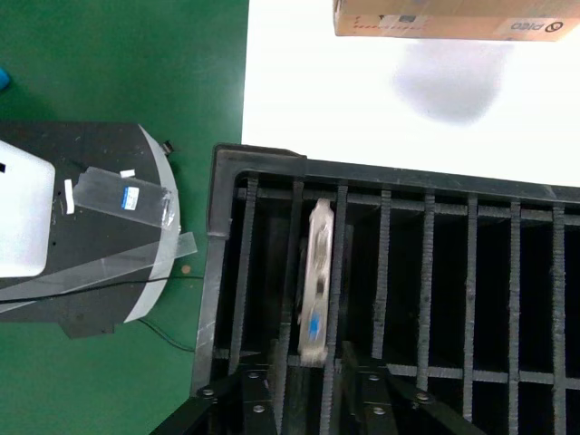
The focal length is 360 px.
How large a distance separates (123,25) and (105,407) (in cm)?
122.4

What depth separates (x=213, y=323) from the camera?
0.272 m

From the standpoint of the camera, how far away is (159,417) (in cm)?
103.2

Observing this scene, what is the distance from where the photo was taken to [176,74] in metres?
1.172

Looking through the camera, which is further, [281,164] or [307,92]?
[307,92]

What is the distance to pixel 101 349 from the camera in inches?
41.33

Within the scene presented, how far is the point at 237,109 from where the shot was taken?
3.810 ft

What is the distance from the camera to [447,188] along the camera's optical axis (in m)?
0.294

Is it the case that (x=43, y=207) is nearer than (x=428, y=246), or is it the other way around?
(x=428, y=246)

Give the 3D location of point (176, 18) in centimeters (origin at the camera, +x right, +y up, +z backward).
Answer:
(-39.6, 68.9, -120.5)

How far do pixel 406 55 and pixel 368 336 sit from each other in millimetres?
360

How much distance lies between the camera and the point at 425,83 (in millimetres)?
457

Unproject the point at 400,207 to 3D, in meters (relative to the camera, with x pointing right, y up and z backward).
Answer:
(0.095, 0.011, -0.313)

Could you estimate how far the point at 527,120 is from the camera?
0.453m

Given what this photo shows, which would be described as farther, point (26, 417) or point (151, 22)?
point (151, 22)

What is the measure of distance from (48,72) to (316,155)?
3.870 feet

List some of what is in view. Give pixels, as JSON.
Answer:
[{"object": "card", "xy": [318, 272]}]

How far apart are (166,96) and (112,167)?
39.7 cm
